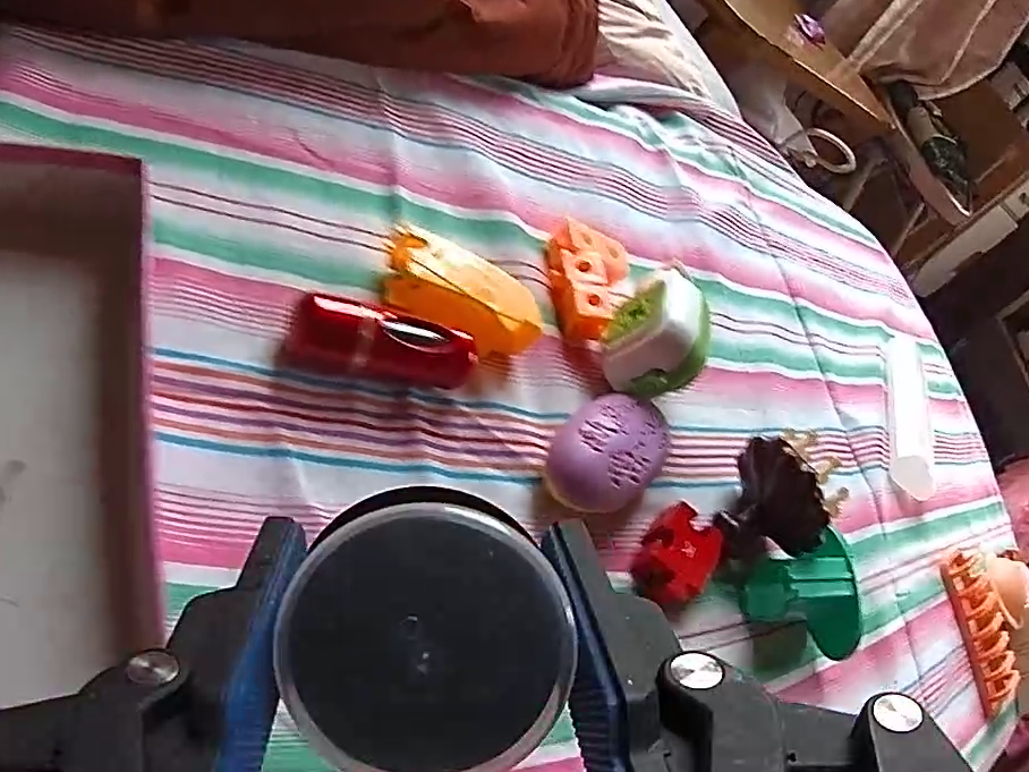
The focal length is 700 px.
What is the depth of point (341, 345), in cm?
24.1
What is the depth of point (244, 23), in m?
0.31
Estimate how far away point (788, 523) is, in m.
0.29
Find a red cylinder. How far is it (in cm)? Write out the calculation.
Position in the image: (341, 334)
Edge pixels: (377, 378), (388, 311)
Apparent size = sqrt((388 - 377)**2 + (378 - 311)**2) = 68 px
Actual size ~ 2.5 cm
Distance = focal length * actual size / apparent size = 700 * 2.5 / 68 = 25.7 cm
